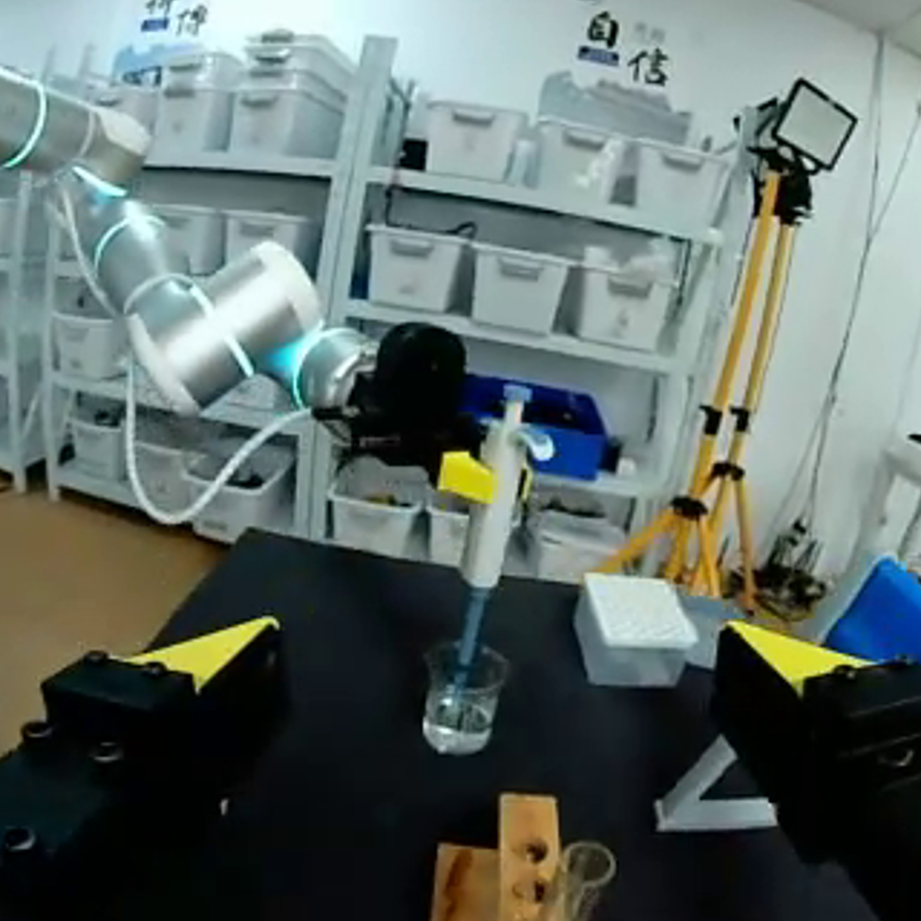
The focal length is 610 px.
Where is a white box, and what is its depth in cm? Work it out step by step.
Location: (418, 274)
Endpoints: (373, 263), (458, 276)
Span in the image = √((458 - 373)² + (276 - 263)²) = 86 px
Real span ≈ 25.7 cm
Distance = focal length · real span / span in the image = 610 · 25.7 / 86 = 182.3 cm
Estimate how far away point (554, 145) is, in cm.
170.1
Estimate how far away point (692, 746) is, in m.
0.499
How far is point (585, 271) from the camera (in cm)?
172.1
